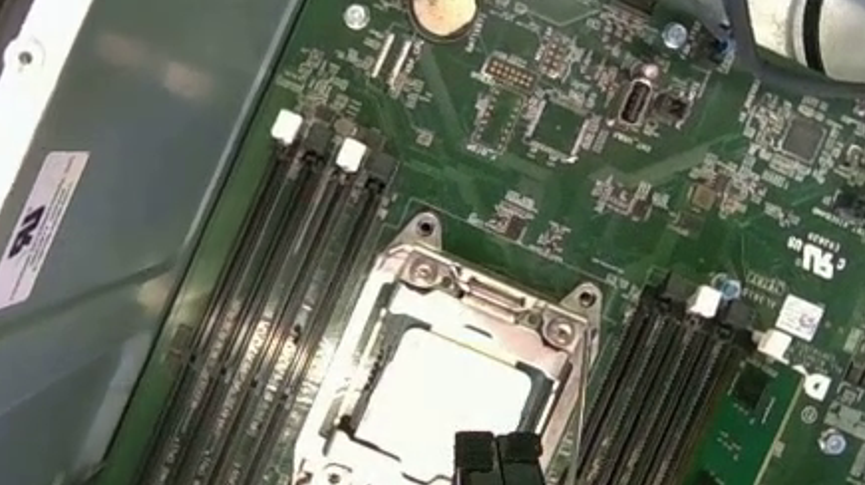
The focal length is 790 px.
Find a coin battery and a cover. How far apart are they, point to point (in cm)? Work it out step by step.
Coin battery: pixel (446, 0), depth: about 24.2 cm
Cover: pixel (488, 311), depth: about 24.4 cm
Offset in the image plane: about 9.6 cm
Depth offset = 24.4 - 24.2 = 0.2 cm
Total distance = sqrt(offset in the image plane^2 + depth offset^2) = sqrt(9.6^2 + 0.2^2) = 9.6 cm
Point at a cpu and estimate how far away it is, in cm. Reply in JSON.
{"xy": [430, 402], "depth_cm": 24.1}
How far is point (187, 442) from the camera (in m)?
0.243
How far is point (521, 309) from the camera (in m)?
0.244
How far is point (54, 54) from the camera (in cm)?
9.8
